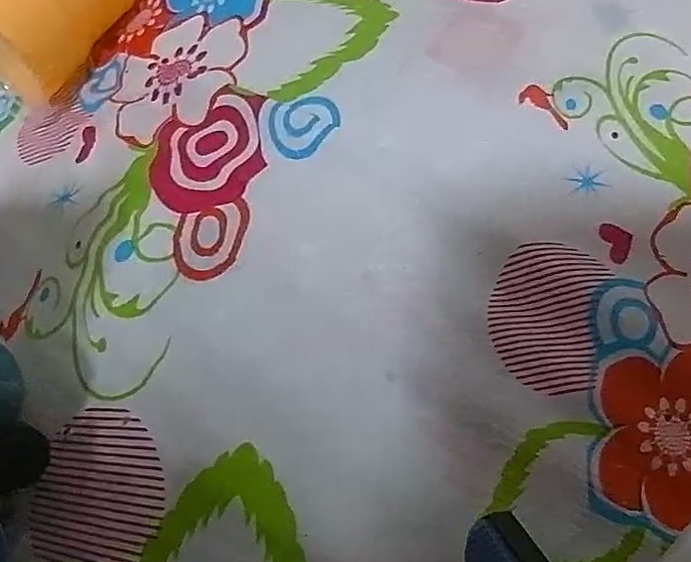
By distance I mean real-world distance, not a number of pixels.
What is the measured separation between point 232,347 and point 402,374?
51 mm

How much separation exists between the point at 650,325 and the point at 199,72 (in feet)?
0.605

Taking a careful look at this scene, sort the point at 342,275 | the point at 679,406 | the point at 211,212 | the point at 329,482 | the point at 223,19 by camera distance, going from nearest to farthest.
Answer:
the point at 679,406, the point at 329,482, the point at 342,275, the point at 211,212, the point at 223,19

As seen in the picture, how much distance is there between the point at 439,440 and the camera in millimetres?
136

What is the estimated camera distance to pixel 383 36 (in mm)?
197

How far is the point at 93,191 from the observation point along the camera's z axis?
0.229 meters

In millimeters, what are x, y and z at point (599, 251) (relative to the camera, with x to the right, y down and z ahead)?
(61, -8, 139)

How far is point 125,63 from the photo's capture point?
25.6 cm

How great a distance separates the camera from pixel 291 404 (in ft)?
0.507

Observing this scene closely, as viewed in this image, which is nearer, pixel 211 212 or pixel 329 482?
pixel 329 482

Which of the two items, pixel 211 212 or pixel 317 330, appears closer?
pixel 317 330

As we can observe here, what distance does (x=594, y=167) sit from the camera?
0.486 feet

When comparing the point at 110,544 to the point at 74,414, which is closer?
the point at 110,544

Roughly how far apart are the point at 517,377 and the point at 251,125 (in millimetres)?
122

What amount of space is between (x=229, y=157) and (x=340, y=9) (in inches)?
2.78

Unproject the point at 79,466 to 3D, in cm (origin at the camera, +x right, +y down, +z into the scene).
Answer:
(-8.2, 5.7, 17.4)

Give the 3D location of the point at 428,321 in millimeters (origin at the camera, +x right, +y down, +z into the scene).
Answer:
(20, 10, 149)

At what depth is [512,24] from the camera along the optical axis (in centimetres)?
17.8

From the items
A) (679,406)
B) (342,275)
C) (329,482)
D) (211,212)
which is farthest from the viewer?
(211,212)

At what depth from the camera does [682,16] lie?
0.155 metres

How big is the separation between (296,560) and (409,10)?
0.568 ft

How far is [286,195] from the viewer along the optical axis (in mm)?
184

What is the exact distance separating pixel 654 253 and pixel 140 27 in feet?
0.805
